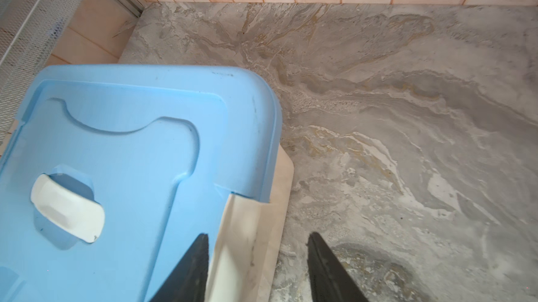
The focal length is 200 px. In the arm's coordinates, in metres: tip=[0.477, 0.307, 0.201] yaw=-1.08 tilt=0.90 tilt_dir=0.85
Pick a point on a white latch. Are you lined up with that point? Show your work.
White latch: at (245, 233)
Spot straight below the gripper: (315, 221)
Error right in the image: about -0.011 m
Error up in the image: about 0.003 m
Image right, in the arm's axes = (cos(yaw), sin(yaw)) = (cos(-1.08), sin(-1.08)) = (0.471, -0.882)
Image up, in the arm's axes = (-sin(yaw), cos(yaw)) = (0.882, 0.471)
Move = error right * image right + error up * image up = -0.011 * (0.471, -0.882) + 0.003 * (0.882, 0.471) = (-0.003, 0.011) m
Goal = tip + move = (0.477, 0.307) + (-0.003, 0.011) = (0.474, 0.318) m
Length of the move = sqrt((-0.003)^2 + 0.011^2) = 0.011 m
Lined up (within 0.02 m)? 0.011 < 0.02, so yes
